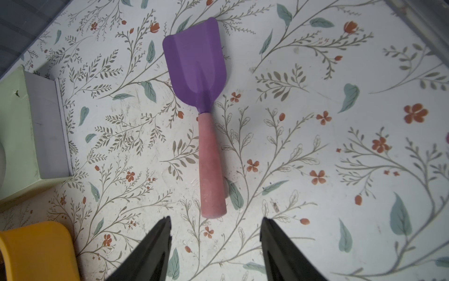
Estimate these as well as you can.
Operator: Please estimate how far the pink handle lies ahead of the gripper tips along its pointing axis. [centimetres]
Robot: About 6.2cm
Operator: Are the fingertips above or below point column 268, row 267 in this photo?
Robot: Above
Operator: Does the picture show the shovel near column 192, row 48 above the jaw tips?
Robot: Yes
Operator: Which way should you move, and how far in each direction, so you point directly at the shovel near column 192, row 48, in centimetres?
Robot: Left by 3.2cm, up by 9.3cm
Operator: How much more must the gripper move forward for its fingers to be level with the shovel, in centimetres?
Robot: About 15.1cm
